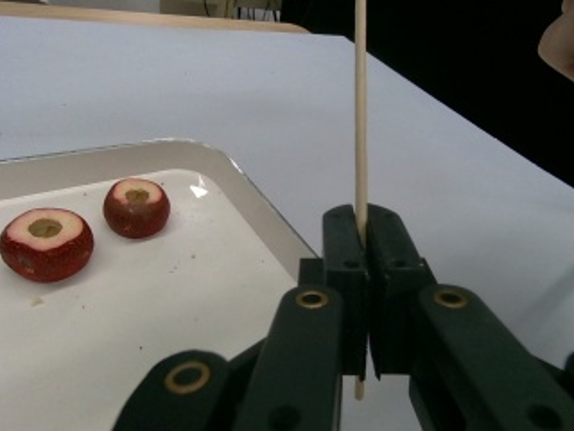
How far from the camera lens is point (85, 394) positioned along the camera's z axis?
0.14 metres

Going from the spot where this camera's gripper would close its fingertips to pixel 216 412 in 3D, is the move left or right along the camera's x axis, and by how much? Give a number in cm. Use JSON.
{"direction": "left", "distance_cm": 2.8}

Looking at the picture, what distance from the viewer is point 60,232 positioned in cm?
16.5

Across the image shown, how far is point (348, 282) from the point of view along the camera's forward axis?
7.6 centimetres

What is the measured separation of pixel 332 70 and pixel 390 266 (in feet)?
1.37

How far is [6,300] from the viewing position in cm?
15.9

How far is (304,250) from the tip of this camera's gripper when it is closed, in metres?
0.09

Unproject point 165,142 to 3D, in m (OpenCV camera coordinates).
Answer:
(-0.070, -0.043, 0.234)

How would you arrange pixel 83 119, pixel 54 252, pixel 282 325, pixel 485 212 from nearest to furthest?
pixel 282 325
pixel 54 252
pixel 83 119
pixel 485 212

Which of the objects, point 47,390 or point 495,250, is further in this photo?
point 495,250

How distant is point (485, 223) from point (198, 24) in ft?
1.30

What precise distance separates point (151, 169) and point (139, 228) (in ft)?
0.18

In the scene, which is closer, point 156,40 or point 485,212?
point 485,212

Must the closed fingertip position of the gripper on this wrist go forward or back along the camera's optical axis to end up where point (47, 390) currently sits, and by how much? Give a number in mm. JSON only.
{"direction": "forward", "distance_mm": 26}

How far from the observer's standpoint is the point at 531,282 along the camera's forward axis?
24.5cm

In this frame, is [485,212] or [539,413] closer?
[539,413]

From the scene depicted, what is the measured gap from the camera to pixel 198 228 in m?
0.21

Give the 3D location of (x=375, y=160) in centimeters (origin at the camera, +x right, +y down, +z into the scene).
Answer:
(7.4, -4.5, 31.7)

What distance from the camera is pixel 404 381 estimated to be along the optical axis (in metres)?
0.17

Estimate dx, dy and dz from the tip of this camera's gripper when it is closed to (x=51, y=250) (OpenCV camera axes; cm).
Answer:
(-11.0, 0.6, 4.6)

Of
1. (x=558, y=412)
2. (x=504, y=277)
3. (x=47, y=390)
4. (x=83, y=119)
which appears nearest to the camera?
(x=558, y=412)

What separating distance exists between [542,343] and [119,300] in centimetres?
22.0

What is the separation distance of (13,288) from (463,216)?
273 millimetres

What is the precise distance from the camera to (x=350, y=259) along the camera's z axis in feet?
0.26

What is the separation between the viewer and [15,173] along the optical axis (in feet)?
0.64

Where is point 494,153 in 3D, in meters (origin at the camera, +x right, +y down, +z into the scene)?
(0.216, -0.065, 0.388)
